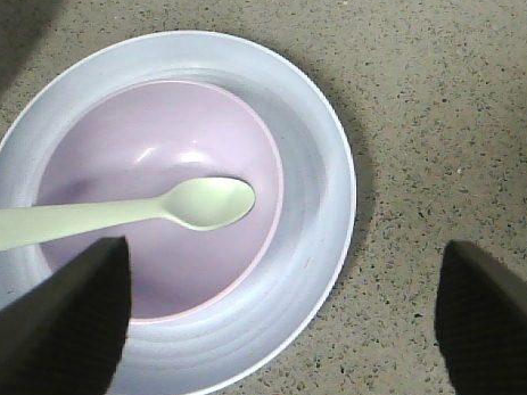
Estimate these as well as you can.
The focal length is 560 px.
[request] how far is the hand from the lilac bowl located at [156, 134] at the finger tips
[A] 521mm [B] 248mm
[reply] B
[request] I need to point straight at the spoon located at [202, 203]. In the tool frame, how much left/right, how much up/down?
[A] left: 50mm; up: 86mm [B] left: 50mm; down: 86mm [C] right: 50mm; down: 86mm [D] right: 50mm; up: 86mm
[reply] B
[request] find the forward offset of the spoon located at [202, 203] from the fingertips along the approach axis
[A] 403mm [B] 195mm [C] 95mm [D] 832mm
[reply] B
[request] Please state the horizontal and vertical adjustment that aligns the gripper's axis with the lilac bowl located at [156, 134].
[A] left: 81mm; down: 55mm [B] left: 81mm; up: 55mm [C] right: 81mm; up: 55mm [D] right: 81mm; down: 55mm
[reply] A
